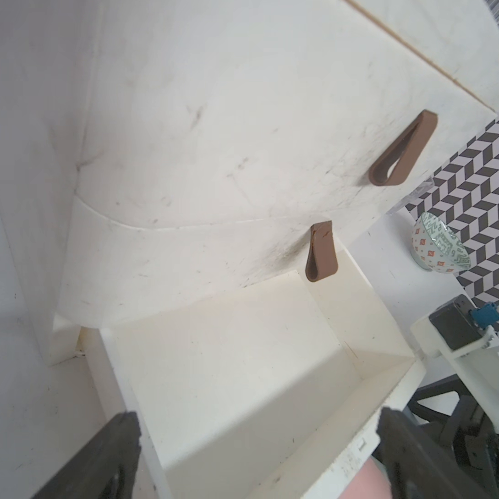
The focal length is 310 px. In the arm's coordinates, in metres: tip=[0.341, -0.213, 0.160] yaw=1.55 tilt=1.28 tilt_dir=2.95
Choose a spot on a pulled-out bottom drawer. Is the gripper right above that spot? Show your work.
Pulled-out bottom drawer: pixel (257, 377)
Spot straight below the gripper: (131, 485)
Offset right in the image ≈ 0.088 m
Offset up in the image ≈ 0.076 m
Image right, in the arm's axes = (cos(yaw), sin(yaw)) = (cos(1.55), sin(1.55)) = (0.021, 1.000)
Image up, in the arm's axes = (-sin(yaw), cos(yaw)) = (-1.000, 0.021)
Move = offset right × image right + offset up × image up = 0.088 × (0.021, 1.000) + 0.076 × (-1.000, 0.021) = (-0.074, 0.090) m
New position = tip + move = (0.341, -0.213) + (-0.074, 0.090) = (0.267, -0.123) m
Length of the move = √((-0.074)² + 0.090²) = 0.117 m
Lined up (within 0.02 m)? 0.117 ≥ 0.02, so no
